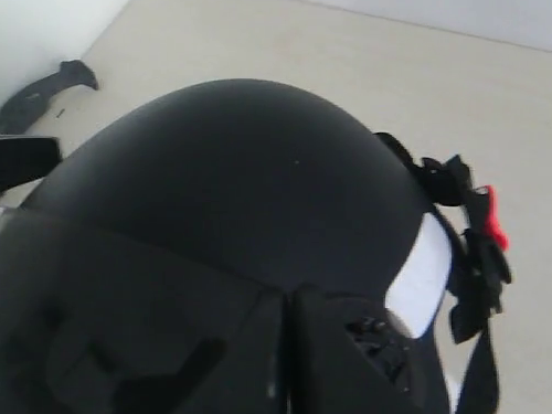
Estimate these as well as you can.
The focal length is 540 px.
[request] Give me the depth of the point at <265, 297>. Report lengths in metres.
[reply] 0.110
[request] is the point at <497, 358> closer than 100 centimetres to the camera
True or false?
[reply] true
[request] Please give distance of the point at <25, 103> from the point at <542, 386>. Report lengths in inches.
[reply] 33.4
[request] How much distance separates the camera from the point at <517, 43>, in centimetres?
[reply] 60.2
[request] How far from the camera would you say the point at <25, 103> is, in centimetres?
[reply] 91.6
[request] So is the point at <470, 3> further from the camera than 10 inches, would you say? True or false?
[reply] true
